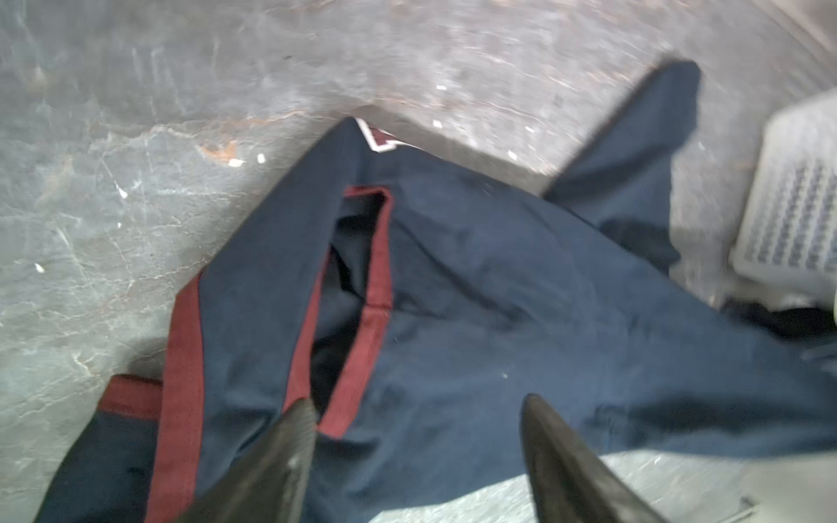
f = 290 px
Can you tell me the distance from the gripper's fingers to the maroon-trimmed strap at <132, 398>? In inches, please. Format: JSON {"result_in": 7.2}
